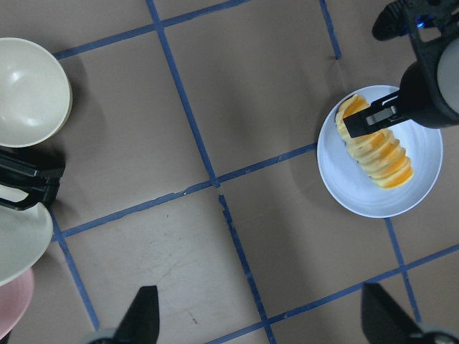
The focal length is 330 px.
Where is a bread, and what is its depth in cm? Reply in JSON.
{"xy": [378, 152], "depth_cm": 47.4}
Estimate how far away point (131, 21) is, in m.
0.474
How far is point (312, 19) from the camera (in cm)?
50.0
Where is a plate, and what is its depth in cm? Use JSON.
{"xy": [346, 180], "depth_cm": 51.9}
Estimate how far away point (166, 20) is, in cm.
47.9
